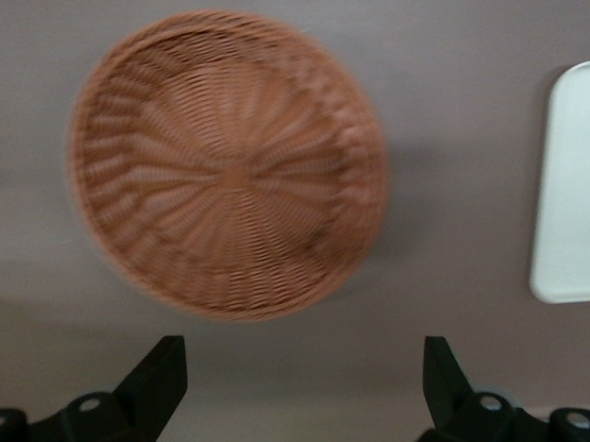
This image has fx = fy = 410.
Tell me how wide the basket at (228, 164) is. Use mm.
289 mm
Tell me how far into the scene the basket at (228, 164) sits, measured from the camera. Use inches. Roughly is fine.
16 in
